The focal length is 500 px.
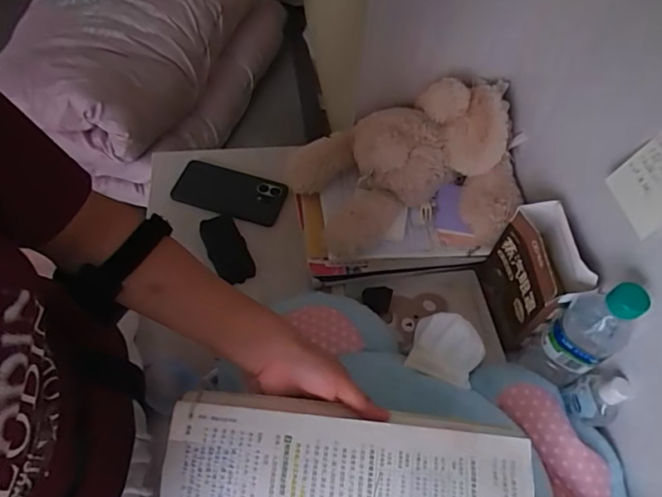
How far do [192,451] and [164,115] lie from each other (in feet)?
2.488

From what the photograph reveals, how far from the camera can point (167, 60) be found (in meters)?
1.038

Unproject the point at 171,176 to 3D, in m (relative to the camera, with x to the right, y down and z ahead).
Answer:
(-0.253, -0.114, 0.802)

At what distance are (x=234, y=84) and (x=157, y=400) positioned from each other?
0.860 m

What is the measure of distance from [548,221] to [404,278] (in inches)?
7.82

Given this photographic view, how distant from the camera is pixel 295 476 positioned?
39.6 centimetres

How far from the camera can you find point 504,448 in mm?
405

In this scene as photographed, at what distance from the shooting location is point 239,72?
1218 millimetres

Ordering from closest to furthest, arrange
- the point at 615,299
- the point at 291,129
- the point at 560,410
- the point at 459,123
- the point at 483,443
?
the point at 483,443 < the point at 615,299 < the point at 560,410 < the point at 459,123 < the point at 291,129

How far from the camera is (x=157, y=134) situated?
0.995m

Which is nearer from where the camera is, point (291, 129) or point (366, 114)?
point (366, 114)

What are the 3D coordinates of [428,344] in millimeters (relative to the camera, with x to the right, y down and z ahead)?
(107, 105, 553)

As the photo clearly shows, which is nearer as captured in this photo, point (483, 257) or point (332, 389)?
point (332, 389)

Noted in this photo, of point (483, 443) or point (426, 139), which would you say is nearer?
point (483, 443)

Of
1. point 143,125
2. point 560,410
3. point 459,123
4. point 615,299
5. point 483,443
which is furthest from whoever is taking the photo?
point 143,125

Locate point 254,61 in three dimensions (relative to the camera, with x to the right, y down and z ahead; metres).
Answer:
(-0.185, -0.454, 1.223)

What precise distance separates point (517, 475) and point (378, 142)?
0.420 metres

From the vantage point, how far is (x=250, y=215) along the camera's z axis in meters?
0.751

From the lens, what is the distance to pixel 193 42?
1.083m

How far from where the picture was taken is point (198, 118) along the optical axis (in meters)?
1.117

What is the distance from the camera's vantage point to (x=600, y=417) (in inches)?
20.99

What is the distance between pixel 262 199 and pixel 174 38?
0.529 m

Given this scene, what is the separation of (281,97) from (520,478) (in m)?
1.107
